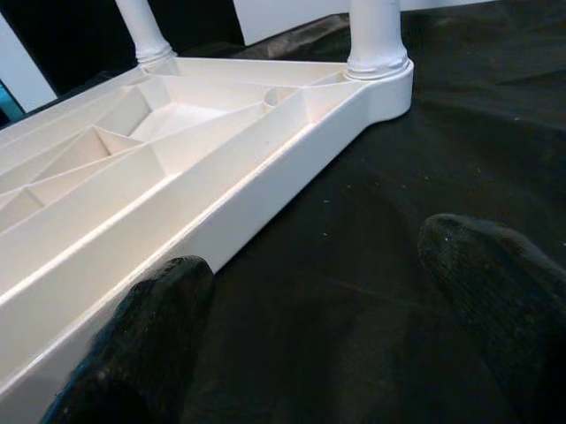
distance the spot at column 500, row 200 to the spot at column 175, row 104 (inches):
14
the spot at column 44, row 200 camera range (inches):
10
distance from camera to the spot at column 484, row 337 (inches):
3
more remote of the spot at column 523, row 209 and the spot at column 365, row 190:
spot at column 365, row 190
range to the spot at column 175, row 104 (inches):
17
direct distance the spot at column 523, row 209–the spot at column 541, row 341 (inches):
6
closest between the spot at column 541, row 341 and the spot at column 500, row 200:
spot at column 541, row 341
